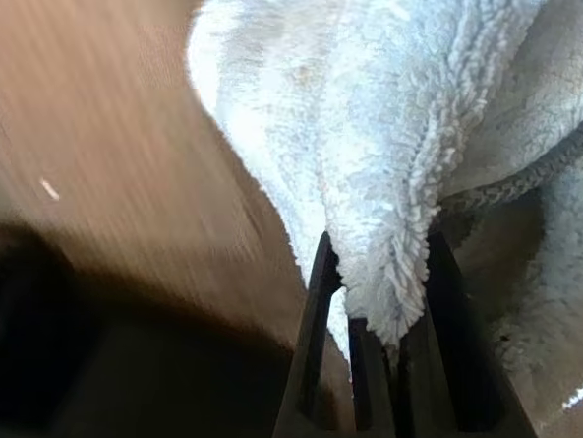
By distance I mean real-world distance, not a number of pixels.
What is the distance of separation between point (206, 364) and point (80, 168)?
0.178 meters

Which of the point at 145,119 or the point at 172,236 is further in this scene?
the point at 172,236

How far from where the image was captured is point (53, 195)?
0.460 m

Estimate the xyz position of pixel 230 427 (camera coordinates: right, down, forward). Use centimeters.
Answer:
(-4.6, 15.6, 47.2)

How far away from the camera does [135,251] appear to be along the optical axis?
19.45 inches

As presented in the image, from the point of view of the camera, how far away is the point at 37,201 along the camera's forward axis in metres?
0.467

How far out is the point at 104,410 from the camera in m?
0.429

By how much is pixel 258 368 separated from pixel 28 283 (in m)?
0.188

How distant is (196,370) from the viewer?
0.490m

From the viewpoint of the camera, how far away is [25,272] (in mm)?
470

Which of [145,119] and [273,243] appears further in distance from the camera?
[273,243]

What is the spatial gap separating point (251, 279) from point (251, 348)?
0.258 ft

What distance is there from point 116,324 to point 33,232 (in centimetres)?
9.4

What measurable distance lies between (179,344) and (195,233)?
0.320 feet

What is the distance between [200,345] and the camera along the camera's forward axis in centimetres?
51.1

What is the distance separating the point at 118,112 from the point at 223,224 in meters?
0.106

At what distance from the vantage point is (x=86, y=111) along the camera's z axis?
15.41 inches

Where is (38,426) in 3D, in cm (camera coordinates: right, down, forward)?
(-16.4, 13.4, 41.4)

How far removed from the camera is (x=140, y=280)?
52.2 centimetres

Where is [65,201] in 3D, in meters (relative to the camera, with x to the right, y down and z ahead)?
(-0.160, -0.013, 0.461)
